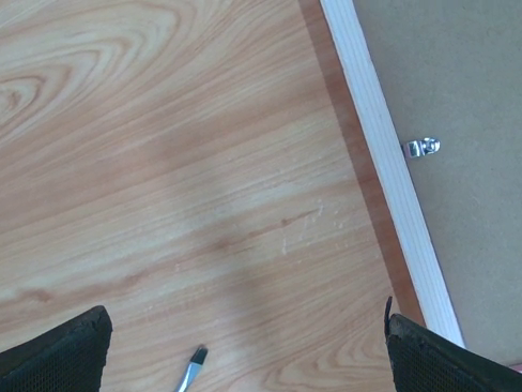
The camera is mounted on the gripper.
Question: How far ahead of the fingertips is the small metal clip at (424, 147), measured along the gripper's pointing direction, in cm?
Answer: 12.0 cm from the fingertips.

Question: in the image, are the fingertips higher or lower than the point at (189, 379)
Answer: In the image, the fingertips appear higher than the point at (189, 379).

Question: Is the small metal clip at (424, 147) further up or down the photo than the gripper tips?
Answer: In the photo, the small metal clip at (424, 147) appears further up.

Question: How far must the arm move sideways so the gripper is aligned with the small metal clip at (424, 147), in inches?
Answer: Best guess: 3.6 in to the right.

